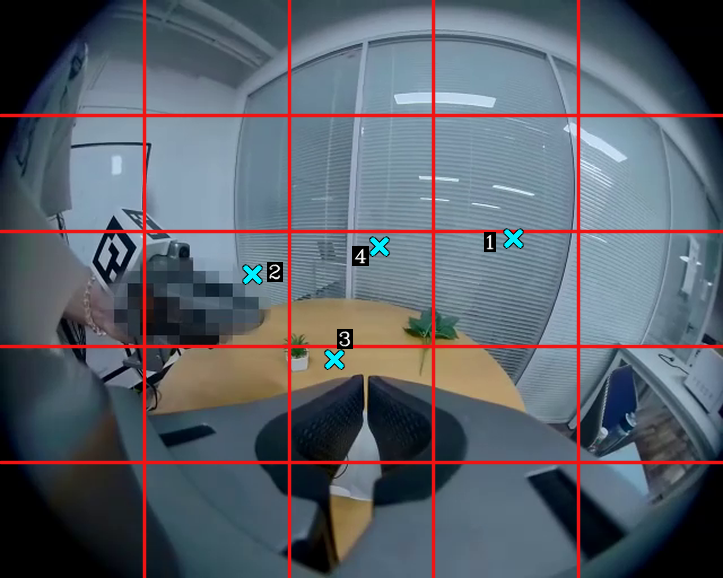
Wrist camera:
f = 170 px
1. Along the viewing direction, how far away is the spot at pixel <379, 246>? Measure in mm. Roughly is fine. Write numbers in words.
Eight hundred seventy-nine millimetres.
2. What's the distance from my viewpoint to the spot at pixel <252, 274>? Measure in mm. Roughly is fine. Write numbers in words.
One thousand two hundred seventy-one millimetres.
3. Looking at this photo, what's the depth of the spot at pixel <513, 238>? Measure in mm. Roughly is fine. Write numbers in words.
Six hundred forty-one millimetres.
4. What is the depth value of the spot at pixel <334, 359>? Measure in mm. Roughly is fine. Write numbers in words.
Four hundred sixty-five millimetres.
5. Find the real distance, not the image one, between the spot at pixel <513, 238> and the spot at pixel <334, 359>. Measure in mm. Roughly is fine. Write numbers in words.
Nine hundred twenty-seven millimetres.
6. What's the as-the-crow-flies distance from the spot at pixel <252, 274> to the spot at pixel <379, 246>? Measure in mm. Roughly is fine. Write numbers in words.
One thousand eighty-four millimetres.
